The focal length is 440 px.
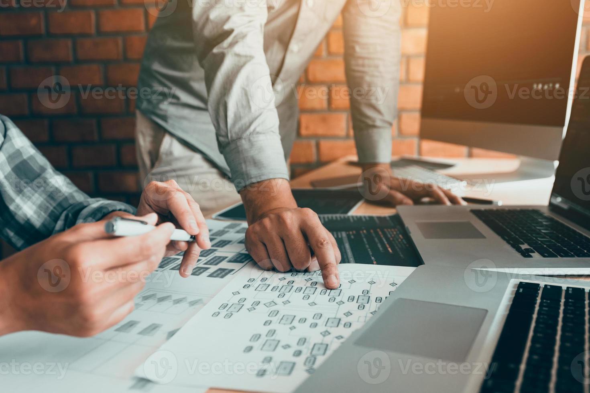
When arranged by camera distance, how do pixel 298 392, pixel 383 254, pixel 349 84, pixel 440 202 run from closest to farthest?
pixel 298 392, pixel 383 254, pixel 440 202, pixel 349 84

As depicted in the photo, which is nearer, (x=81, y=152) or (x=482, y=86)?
(x=482, y=86)

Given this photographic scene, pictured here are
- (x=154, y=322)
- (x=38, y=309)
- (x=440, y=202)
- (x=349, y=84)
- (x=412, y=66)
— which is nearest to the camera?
(x=38, y=309)

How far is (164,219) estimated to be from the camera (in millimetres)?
638

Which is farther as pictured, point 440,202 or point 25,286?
point 440,202

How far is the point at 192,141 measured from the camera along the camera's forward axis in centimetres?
111

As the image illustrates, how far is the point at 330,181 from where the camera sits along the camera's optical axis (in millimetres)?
1272

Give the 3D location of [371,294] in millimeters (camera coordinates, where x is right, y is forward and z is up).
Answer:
(86, 501, -111)

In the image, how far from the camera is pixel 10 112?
6.15 feet

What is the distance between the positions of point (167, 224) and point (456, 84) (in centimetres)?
114

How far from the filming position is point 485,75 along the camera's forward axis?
3.92 ft

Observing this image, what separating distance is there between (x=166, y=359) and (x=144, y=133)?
913 millimetres

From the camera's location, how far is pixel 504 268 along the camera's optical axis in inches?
21.9

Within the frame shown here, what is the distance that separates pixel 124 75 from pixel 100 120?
0.72 ft

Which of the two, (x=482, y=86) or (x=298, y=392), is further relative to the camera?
(x=482, y=86)

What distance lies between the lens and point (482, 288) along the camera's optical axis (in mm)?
475

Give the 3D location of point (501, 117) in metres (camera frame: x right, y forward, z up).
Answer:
(0.53, 1.14, 0.20)

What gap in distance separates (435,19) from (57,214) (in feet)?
4.05

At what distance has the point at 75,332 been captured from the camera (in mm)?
383

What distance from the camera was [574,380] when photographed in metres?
0.30

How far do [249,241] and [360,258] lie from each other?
0.53 ft

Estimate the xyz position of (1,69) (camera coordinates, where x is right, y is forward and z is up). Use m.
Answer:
(-1.23, 1.85, 0.53)

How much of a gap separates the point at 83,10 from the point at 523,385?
1963 millimetres
